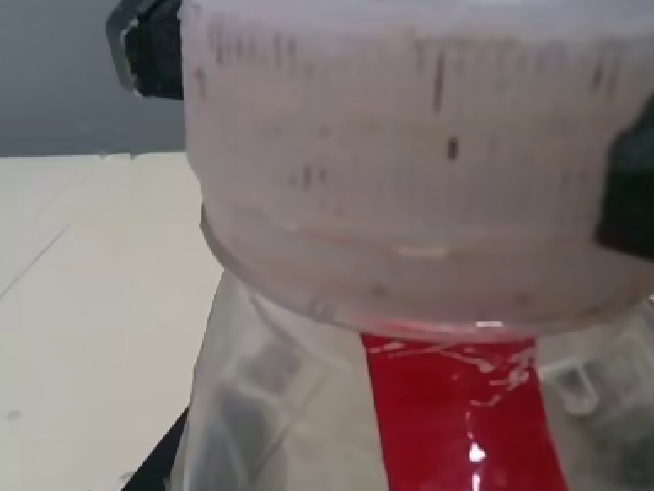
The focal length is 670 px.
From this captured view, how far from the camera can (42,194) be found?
524 millimetres

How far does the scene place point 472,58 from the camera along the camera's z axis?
0.059 m

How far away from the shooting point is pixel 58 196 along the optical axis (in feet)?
1.702

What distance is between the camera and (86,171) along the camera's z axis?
0.565 meters

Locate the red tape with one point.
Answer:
(482,476)

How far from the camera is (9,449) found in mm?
272

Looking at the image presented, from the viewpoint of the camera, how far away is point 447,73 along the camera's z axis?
0.060 metres
